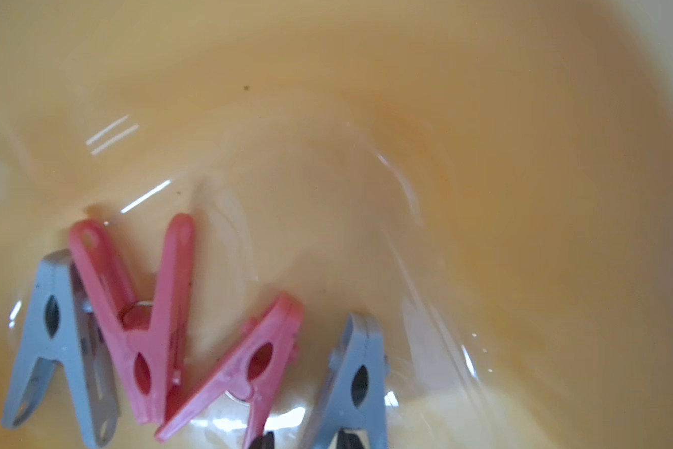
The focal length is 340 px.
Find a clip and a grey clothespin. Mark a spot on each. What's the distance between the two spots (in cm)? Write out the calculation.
Clip: pixel (248, 372), depth ≈ 9.6 cm
Grey clothespin: pixel (60, 338), depth ≈ 9.7 cm
Gap across the image ≈ 5.5 cm
Depth gap = 9.7 − 9.6 = 0.1 cm
Straight-line distance = √(gap across the image² + depth gap²) = √(5.5² + 0.1²) = 5.5 cm
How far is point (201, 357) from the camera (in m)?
0.105
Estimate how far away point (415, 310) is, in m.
0.098
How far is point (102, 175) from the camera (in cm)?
9.1
